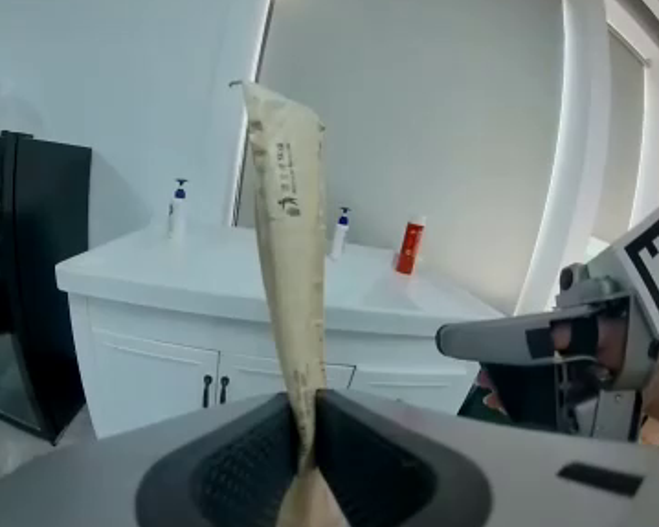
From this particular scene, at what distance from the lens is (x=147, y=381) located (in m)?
0.503

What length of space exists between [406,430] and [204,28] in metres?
1.142

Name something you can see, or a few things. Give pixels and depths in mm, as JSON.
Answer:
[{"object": "cream tube", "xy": [289, 215], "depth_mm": 102}]

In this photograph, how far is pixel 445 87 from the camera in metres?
1.054

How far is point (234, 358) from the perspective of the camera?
20.57 inches

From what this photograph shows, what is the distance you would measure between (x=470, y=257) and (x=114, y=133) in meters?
1.597

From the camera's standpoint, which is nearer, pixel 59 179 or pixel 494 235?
pixel 59 179

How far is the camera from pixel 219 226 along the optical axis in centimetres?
89.3

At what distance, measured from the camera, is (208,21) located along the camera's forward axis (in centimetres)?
69.8

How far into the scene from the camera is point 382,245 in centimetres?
119.2

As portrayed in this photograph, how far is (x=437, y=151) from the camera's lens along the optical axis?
112.5 cm

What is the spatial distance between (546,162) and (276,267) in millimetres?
1722

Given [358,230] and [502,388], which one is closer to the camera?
[502,388]

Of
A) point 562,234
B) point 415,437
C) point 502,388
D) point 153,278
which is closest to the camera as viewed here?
point 415,437

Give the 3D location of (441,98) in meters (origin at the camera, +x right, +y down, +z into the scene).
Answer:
(0.500, -0.715, 1.065)

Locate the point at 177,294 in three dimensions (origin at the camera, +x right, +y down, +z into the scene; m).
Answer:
(-0.275, 0.059, 0.457)

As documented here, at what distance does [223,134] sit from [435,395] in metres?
0.992

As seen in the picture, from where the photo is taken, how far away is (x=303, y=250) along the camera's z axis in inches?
4.04
